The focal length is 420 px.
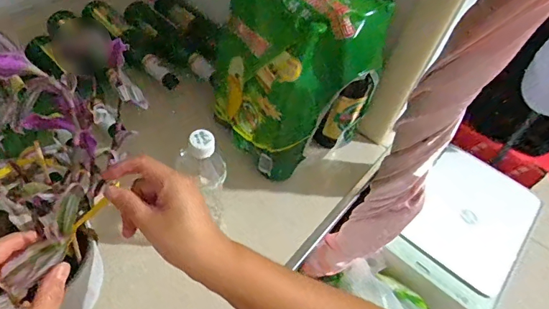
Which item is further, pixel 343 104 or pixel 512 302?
pixel 512 302

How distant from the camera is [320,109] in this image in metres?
0.601

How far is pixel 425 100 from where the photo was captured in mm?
555

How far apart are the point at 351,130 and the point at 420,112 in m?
0.169

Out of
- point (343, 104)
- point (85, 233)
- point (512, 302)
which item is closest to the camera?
point (85, 233)

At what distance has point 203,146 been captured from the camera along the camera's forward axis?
46.4 cm

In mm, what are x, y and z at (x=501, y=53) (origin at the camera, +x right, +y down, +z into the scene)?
(241, -110, 474)

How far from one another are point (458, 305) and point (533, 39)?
1.832 feet

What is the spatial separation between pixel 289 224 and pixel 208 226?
329mm

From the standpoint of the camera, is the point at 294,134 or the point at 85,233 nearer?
the point at 85,233

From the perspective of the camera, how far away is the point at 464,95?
530 millimetres

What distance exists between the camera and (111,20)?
83.0 centimetres

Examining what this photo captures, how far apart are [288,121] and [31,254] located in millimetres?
388

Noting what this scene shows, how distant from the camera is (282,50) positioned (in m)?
0.574

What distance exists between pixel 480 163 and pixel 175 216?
968 mm

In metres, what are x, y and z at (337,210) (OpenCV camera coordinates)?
(0.102, 0.093, 0.716)

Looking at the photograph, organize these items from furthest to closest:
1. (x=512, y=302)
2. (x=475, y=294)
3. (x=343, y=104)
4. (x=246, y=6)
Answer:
1. (x=512, y=302)
2. (x=475, y=294)
3. (x=343, y=104)
4. (x=246, y=6)

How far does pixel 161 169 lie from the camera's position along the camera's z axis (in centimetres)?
36.6

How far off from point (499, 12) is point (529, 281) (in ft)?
4.888

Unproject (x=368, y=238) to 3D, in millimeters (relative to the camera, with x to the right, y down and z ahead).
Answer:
(179, 164, 850)

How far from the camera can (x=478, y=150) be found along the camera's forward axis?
1143 millimetres

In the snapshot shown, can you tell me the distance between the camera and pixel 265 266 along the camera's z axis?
382mm

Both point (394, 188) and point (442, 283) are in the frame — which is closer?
point (394, 188)
